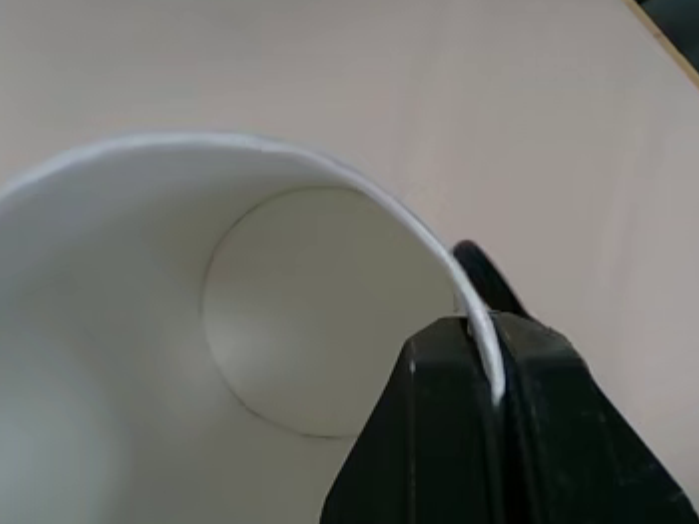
Between the surface at (96,487) and the surface at (202,339), the lens is nearest to the surface at (96,487).
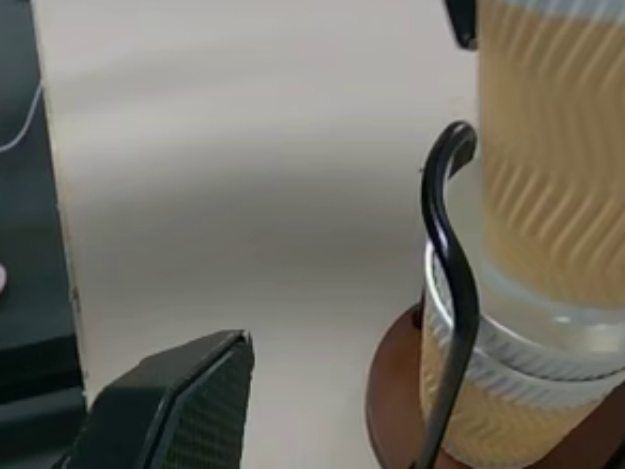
Between the surface at (225,73) and the surface at (161,435), the lens is nearest to the surface at (161,435).
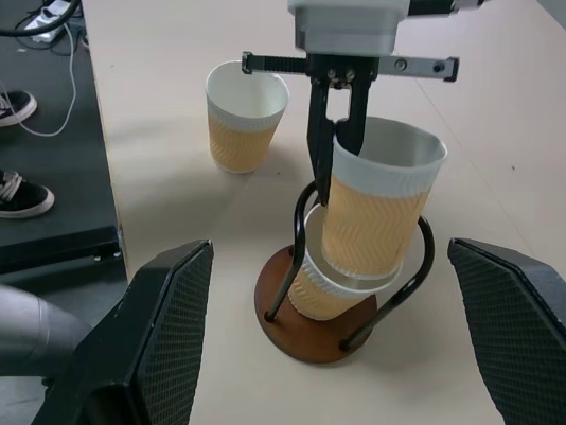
Between the surface at (258,336) and the surface at (163,264), the lens is nearest to the surface at (163,264).
